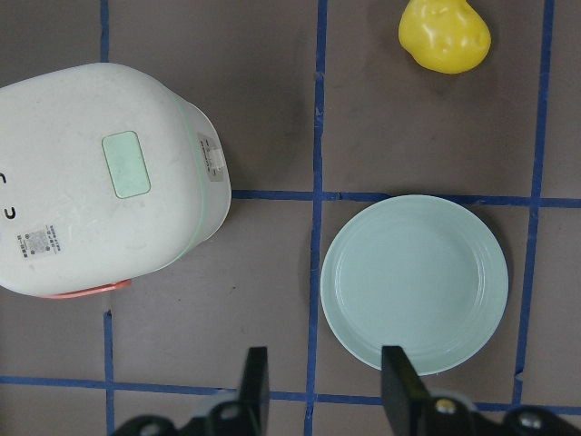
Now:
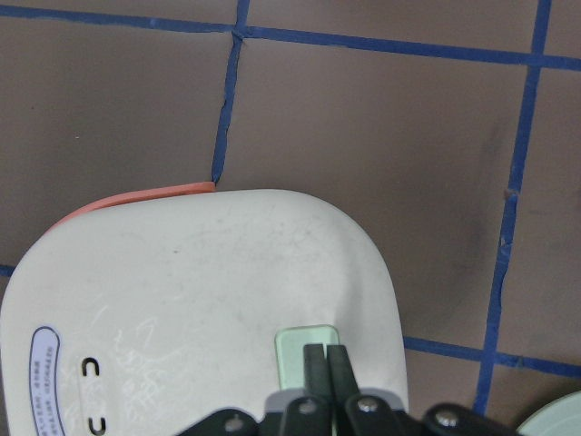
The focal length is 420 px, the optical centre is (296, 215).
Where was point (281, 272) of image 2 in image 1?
[99, 103]
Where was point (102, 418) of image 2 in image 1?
[12, 207]
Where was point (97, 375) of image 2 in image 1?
[5, 183]
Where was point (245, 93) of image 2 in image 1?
[117, 24]
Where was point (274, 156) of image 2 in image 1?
[146, 70]
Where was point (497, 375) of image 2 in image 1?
[325, 208]
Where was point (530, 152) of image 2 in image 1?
[328, 42]
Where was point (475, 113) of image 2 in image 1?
[286, 18]
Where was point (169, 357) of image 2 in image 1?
[43, 163]
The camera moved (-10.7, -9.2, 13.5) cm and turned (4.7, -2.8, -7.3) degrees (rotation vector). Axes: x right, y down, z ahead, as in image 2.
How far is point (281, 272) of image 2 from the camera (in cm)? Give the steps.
In image 1: (99, 103)
Lens distortion: small
Without the rotation = (99, 103) rotated by (-4.7, 2.8, 7.3) degrees = (140, 119)
Disparity in y = 119 - 272 = -153 px
Pixels from centre = 119 - 215 = -96 px
Depth = (focal length * move down - pixels from centre * move ahead) / disparity = (420 * (-9.2) - (-96) * 13.5) / (-153) = (-3864 - (-1296)) / (-153) = -2568 / (-153) = 16.8 cm
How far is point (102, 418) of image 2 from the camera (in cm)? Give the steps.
In image 1: (12, 207)
Lens distortion: small
Without the rotation = (12, 207) rotated by (-4.7, 2.8, 7.3) degrees = (42, 207)
Disparity in y = 207 - 418 = -211 px
Pixels from centre = 207 - 215 = -8 px
Depth = (focal length * move down - pixels from centre * move ahead) / disparity = (420 * (-9.2) - (-8) * 13.5) / (-211) = (-3864 - (-108)) / (-211) = -3756 / (-211) = 17.8 cm
